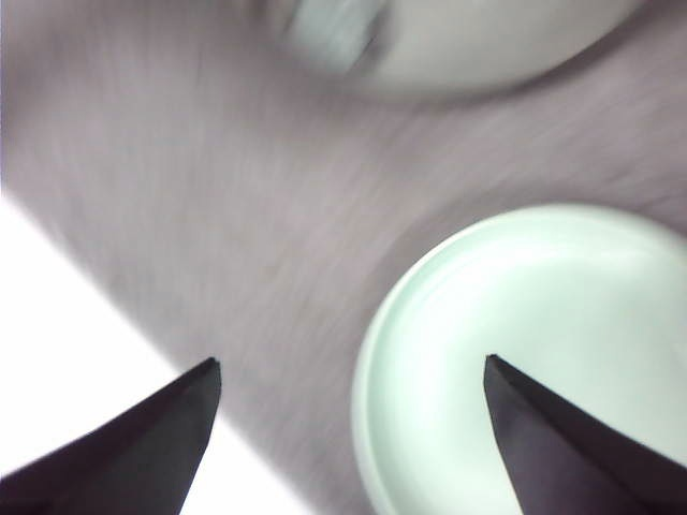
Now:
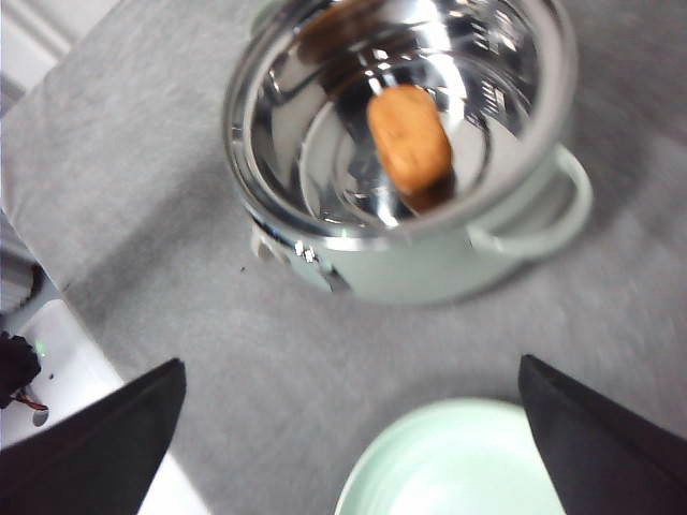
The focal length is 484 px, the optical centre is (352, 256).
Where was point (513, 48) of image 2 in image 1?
out of view
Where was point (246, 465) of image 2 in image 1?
[223, 335]
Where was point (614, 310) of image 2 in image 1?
[665, 112]
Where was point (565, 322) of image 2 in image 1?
[608, 130]
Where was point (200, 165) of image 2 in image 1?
out of view
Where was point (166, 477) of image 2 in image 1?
[118, 363]
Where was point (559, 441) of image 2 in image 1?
on the gripper
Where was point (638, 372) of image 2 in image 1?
out of view
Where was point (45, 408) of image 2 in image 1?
out of view
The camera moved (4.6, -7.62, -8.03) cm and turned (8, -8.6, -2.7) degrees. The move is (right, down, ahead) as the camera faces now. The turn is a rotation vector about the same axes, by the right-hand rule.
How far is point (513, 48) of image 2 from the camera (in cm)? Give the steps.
Same point in image 1: out of view, so can't triangulate
Estimated depth ≈ 32.6 cm
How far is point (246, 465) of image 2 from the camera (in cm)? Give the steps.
Same point in image 1: (223, 335)
Lens distortion: small
Corrected for the turn = (223, 335) rotated by (-8, 8.6, 2.7) degrees = (290, 399)
Parallax in y = 399 − 465 = -66 px
Pixels from centre = 399 − 256 = 143 px
Depth = (focal length × move down − pixels from centre × move ahead) ÷ parallax = (484 × (-7.62) − 143 × (-8.03)) ÷ (-66) = (-3688.08 − (-1148.29)) ÷ (-66) = -2539.79 ÷ (-66) = 38.5 cm
